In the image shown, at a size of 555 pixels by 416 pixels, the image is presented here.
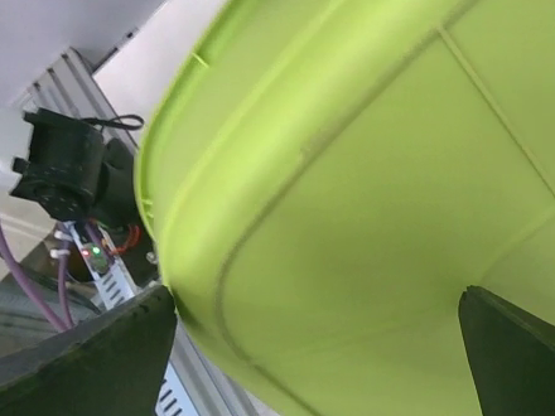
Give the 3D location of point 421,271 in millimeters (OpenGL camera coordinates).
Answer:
(40, -18, -134)

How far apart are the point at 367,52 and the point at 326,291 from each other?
62 mm

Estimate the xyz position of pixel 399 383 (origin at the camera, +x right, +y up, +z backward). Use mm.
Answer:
(37, -54, -145)

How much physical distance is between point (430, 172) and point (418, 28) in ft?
0.119

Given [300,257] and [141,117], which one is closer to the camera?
[300,257]

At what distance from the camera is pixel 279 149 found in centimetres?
11.8

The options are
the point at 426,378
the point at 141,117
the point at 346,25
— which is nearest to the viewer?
the point at 346,25

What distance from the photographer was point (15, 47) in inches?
28.15

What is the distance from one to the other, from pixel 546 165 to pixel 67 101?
69.6 cm

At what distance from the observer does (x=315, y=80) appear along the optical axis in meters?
0.118

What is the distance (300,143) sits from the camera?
0.395 ft

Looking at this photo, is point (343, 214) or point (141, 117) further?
point (141, 117)

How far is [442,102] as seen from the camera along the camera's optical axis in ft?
0.393

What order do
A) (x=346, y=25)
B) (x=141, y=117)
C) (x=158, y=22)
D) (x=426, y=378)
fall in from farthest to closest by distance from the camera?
(x=158, y=22)
(x=141, y=117)
(x=426, y=378)
(x=346, y=25)

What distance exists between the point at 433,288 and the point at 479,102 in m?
0.051

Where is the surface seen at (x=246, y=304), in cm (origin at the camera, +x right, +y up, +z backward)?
(-0.8, -2.6, -13.4)

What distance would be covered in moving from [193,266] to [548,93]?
0.333 feet

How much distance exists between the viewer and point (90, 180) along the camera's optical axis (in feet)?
1.564

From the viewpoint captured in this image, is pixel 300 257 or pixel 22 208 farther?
pixel 22 208

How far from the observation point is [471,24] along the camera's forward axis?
111 millimetres

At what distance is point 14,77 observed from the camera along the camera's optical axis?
2.431 ft

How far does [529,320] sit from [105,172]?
48.2 centimetres

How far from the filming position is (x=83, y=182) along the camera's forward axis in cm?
46.8
